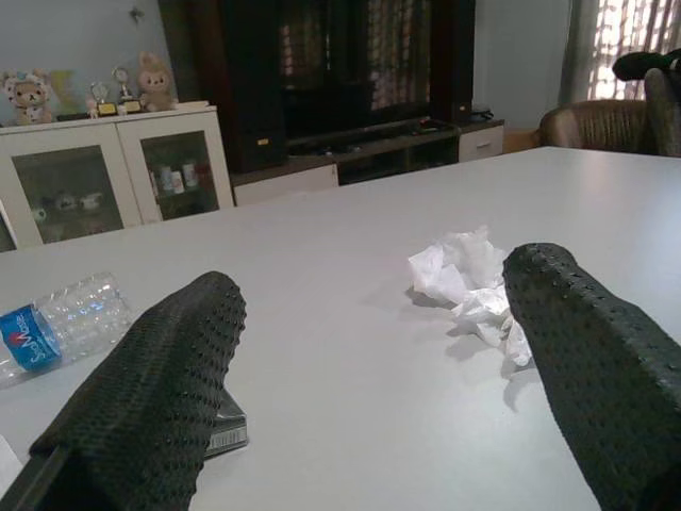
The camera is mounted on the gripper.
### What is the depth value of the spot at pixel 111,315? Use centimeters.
36.0

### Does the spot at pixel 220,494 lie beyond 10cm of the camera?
yes

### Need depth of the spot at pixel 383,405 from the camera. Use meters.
0.269

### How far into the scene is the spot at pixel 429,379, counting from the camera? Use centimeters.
28.7

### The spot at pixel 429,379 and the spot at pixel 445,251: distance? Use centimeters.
14.7

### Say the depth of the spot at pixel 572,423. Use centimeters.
7.5

